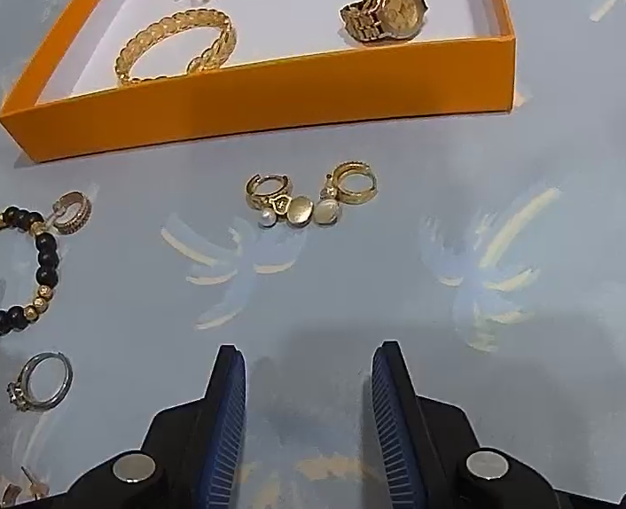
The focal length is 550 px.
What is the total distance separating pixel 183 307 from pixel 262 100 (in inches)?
2.97

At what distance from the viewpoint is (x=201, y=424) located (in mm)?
93

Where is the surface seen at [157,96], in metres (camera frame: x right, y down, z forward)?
(-0.056, -0.056, 0.186)

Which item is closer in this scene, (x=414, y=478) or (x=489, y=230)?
(x=414, y=478)

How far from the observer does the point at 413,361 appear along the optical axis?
0.14m

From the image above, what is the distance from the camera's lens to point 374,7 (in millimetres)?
197

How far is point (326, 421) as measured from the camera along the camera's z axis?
13.7 centimetres

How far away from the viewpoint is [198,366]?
154 mm

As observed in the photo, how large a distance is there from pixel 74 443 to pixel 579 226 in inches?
6.44

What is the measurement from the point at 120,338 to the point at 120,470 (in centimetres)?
9.4

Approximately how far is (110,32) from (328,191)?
0.19m

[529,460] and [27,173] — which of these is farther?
[27,173]

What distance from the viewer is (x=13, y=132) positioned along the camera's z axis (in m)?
0.21

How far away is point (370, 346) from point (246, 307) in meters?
0.04

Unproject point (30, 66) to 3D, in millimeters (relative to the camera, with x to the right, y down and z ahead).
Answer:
(-132, -86, 221)

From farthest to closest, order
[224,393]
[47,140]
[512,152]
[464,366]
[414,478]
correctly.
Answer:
[47,140] > [512,152] > [464,366] > [224,393] > [414,478]

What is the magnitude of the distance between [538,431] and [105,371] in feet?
0.41

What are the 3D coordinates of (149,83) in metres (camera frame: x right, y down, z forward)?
(-0.058, -0.060, 0.181)

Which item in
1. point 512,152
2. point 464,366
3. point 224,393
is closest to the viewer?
point 224,393

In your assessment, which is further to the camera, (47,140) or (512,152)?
(47,140)

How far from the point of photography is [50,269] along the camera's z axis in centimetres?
18.4

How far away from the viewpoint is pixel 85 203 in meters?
0.20

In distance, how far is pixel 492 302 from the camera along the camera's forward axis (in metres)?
0.14
